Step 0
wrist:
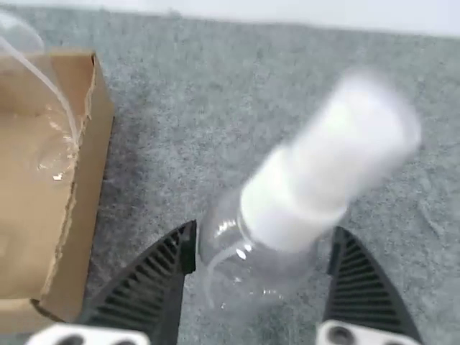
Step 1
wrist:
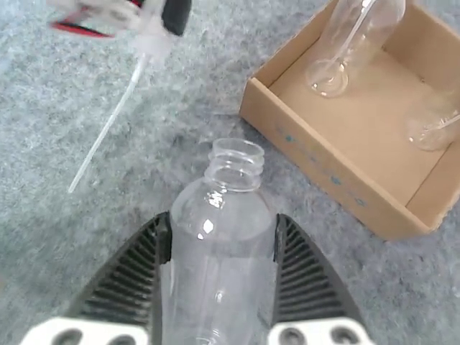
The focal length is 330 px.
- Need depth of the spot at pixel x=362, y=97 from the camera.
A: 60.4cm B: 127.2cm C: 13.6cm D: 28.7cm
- D
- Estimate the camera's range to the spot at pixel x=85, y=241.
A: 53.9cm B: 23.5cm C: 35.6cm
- B
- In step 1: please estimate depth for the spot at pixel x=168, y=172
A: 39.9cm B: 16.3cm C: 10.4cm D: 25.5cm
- D
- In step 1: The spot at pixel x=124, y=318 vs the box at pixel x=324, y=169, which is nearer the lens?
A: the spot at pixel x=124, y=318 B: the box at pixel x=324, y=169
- A
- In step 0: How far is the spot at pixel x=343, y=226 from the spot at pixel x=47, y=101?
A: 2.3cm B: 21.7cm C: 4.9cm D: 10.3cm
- B
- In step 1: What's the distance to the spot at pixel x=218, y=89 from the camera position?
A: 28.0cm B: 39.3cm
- A
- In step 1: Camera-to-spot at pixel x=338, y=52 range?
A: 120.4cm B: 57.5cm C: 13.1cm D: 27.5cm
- D
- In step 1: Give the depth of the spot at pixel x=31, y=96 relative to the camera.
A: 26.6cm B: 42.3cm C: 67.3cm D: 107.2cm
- A
